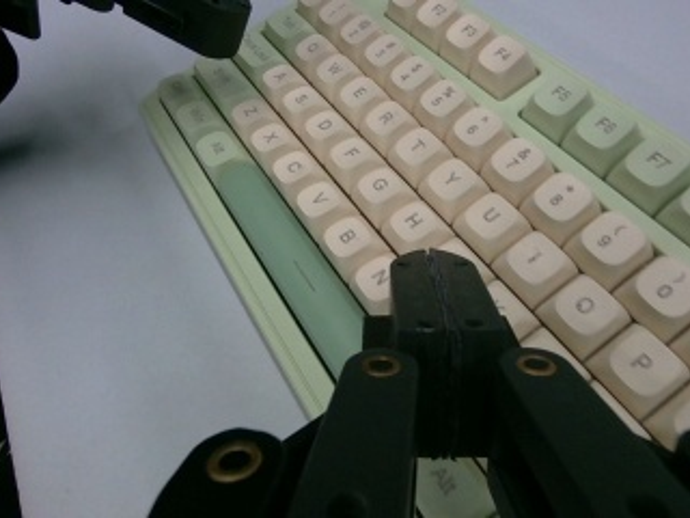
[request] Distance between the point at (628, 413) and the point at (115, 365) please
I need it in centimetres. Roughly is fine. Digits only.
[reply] 17
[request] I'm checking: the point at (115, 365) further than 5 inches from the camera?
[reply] yes
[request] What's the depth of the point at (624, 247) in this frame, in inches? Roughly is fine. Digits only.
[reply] 5
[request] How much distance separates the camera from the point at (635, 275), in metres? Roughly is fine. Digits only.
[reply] 0.12
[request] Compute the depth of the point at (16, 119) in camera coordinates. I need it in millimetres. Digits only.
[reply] 277
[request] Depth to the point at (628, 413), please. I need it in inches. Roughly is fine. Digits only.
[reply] 4
